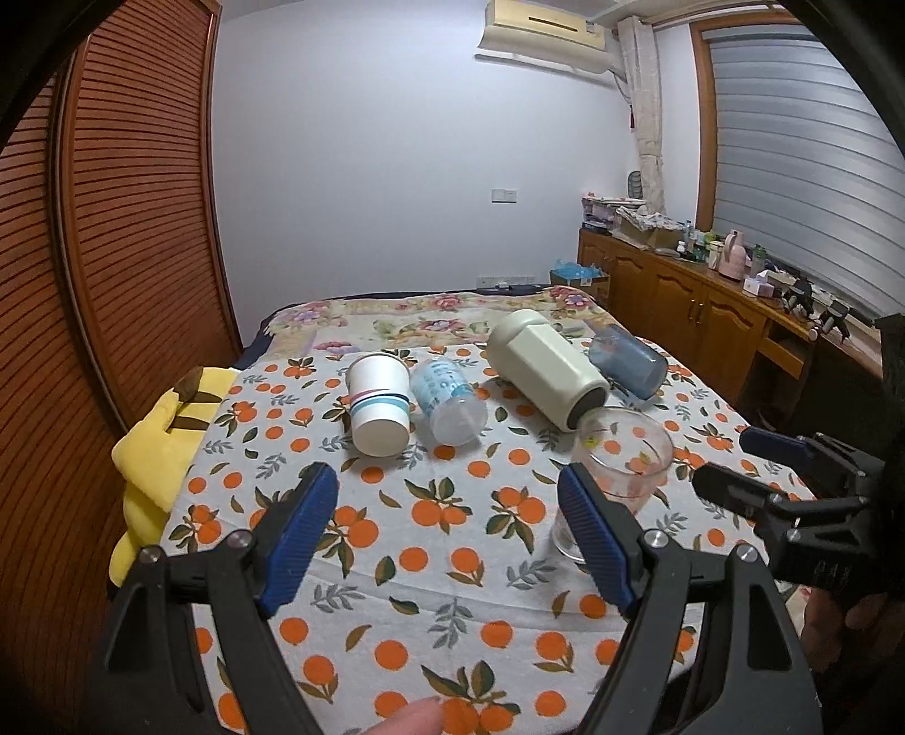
Should I tell a person facing the camera to turn to their right from the white paper cup at <375, 379> to find the yellow plush toy at <158, 448>?
yes

If the image is turned a quarter turn counterclockwise, does the yellow plush toy at <158, 448> end up lower or higher than the white paper cup at <375, 379>?
lower

